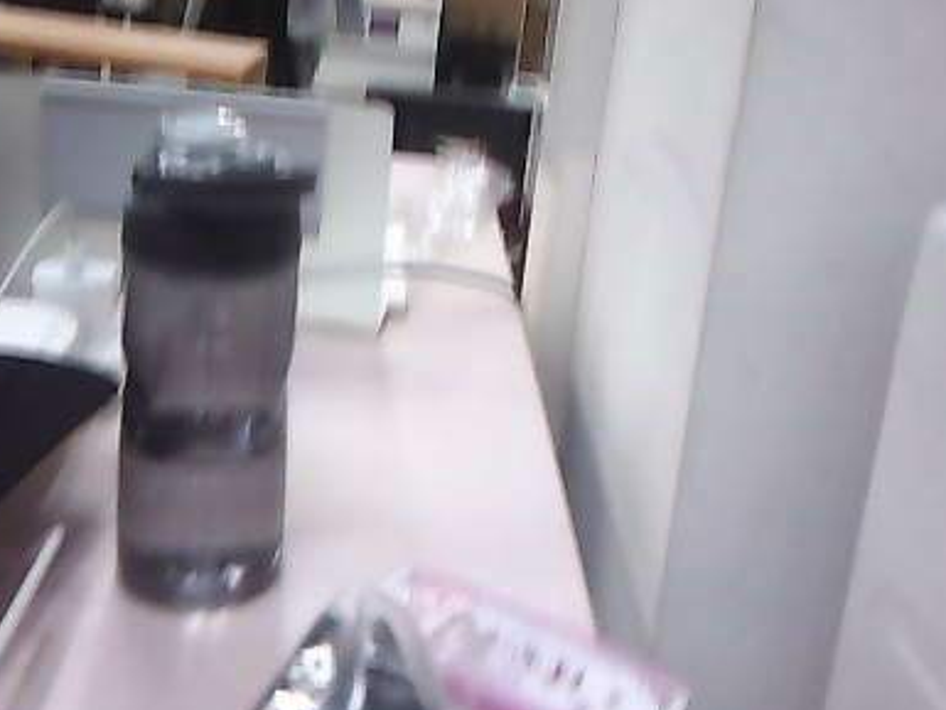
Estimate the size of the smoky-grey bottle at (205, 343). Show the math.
Actual span: about 20.6 cm
Edges: (182, 602), (227, 108)
Span in pixels = sqrt((227 - 182)^2 + (602 - 108)^2) = 496 px
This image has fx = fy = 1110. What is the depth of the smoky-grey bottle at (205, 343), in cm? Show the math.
Depth = focal length * actual span / span in pixels = 1110 * 20.6 / 496 = 46.1 cm
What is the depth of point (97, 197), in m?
0.749
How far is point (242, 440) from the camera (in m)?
0.457
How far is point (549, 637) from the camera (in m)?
0.455
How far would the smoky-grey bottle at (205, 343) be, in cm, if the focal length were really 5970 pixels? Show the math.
Depth = focal length * actual span / span in pixels = 5970 * 20.6 / 496 = 247.9 cm
